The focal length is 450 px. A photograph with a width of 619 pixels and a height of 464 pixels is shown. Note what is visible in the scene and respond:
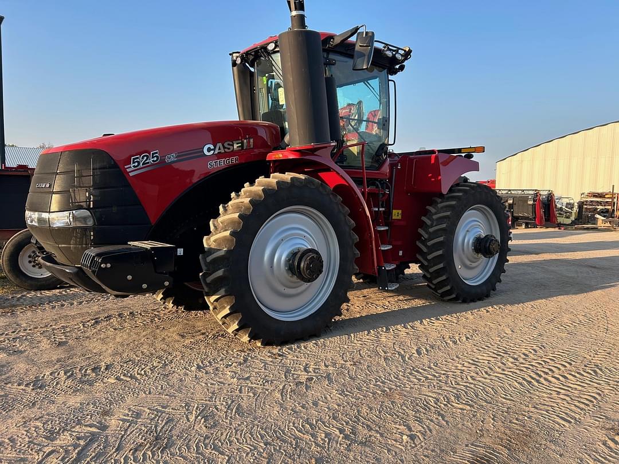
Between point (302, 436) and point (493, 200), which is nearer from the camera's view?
point (302, 436)

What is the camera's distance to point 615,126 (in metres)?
28.0

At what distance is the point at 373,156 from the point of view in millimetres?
5320

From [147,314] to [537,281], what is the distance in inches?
216

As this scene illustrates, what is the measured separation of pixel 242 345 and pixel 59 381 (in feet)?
4.29

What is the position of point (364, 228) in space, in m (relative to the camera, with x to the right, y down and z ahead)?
(0.54, -0.04, 4.47)

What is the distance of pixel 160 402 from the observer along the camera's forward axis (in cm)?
269

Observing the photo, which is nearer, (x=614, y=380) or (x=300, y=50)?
(x=614, y=380)

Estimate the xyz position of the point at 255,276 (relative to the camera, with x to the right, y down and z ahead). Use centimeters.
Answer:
(-44, 36, 367)

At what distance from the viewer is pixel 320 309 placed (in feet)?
13.0

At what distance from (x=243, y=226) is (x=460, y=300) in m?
3.06

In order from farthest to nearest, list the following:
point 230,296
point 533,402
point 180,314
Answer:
point 180,314
point 230,296
point 533,402

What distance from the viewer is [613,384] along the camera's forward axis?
306cm

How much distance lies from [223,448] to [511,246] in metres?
11.7

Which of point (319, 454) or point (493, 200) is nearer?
point (319, 454)

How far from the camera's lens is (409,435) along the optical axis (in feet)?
7.81

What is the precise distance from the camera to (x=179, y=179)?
3.74 meters

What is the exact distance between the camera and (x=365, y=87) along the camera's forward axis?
5.26 metres

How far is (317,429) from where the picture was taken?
95.6 inches

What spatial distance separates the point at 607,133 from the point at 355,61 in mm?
30856

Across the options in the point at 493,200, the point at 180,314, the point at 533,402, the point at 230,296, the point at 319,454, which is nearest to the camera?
the point at 319,454

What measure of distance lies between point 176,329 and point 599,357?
3558 millimetres

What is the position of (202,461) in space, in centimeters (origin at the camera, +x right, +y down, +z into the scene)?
(-51, 108, 213)
